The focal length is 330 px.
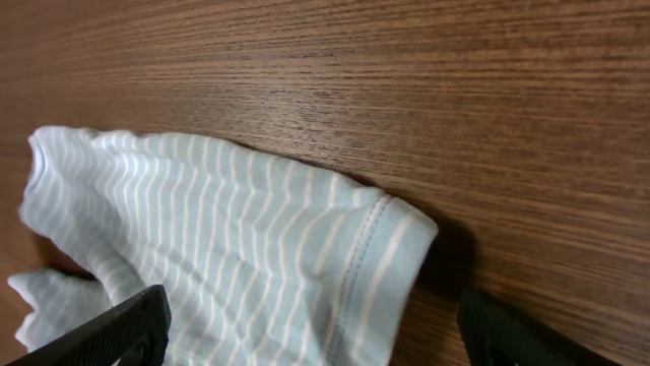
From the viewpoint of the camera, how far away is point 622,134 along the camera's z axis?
85 mm

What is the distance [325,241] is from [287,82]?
0.219 feet

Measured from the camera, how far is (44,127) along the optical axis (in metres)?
0.242

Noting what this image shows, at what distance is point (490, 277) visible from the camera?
4.02 inches

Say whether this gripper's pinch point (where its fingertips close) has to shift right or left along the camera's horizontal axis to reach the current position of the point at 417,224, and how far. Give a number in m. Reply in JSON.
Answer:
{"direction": "right", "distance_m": 0.031}

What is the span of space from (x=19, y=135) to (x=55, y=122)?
0.220 ft

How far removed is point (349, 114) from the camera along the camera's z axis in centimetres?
12.4

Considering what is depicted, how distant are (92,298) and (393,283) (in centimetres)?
21.5

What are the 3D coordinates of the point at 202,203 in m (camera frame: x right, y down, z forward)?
(-0.059, 0.011, 0.164)

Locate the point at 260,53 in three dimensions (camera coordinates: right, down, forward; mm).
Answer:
(-27, -56, 144)

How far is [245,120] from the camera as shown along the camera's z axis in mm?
150

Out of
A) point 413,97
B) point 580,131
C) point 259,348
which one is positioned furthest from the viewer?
point 259,348

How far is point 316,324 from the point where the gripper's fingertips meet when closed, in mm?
37

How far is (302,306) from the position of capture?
0.426 ft

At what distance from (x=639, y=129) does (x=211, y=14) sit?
16.7 cm

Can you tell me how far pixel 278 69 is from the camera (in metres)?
0.139

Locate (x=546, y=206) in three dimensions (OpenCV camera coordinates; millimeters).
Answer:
(65, 7, 94)

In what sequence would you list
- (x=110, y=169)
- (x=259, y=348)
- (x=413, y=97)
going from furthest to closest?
(x=110, y=169)
(x=259, y=348)
(x=413, y=97)

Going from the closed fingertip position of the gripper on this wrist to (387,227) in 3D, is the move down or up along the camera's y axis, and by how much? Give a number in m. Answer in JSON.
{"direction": "up", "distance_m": 0.020}

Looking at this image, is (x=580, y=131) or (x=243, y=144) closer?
(x=580, y=131)

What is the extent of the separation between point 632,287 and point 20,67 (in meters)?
0.400

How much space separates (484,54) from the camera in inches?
3.94

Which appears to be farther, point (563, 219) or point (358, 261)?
point (358, 261)

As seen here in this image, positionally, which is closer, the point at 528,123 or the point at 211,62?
the point at 528,123

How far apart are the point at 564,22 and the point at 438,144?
4.6 centimetres

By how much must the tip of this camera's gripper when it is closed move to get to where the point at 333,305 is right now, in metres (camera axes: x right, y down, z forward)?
(0.005, 0.011, 0.027)

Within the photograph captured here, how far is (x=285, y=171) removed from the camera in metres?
0.138
